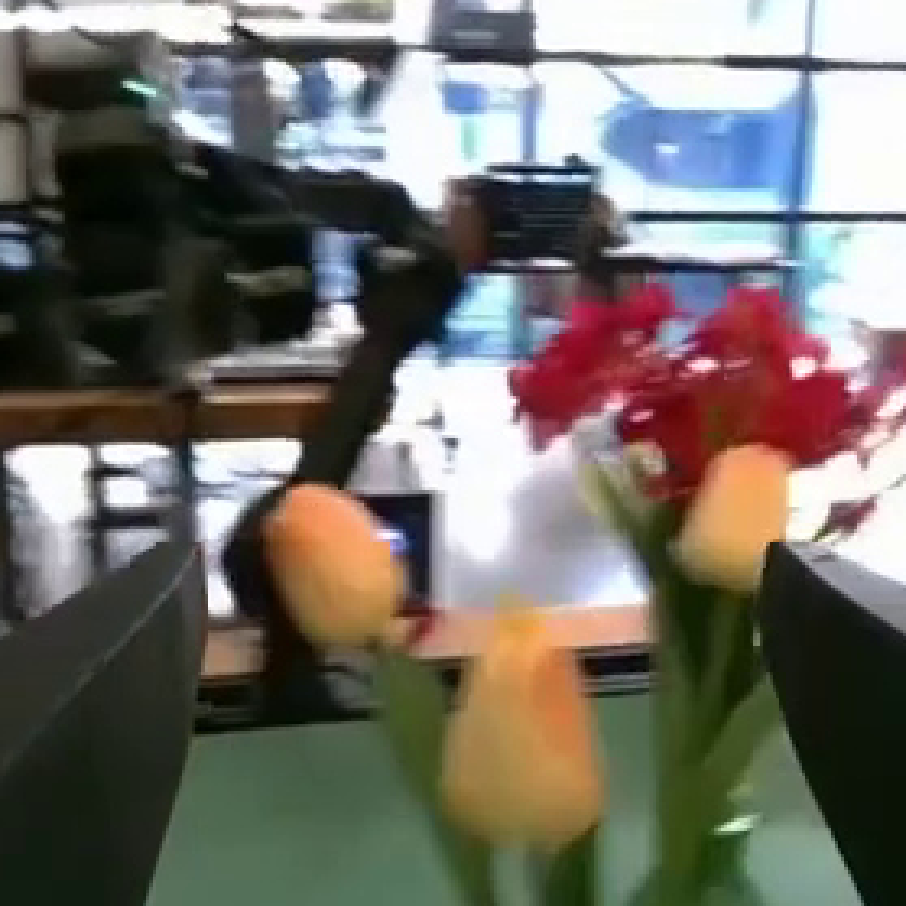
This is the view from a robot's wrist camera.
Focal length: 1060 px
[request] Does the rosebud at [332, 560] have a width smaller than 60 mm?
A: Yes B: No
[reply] A
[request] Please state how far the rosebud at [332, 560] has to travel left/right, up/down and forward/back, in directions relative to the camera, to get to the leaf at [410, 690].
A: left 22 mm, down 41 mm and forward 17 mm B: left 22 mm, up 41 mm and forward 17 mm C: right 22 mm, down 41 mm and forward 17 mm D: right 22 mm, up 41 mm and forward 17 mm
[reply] C
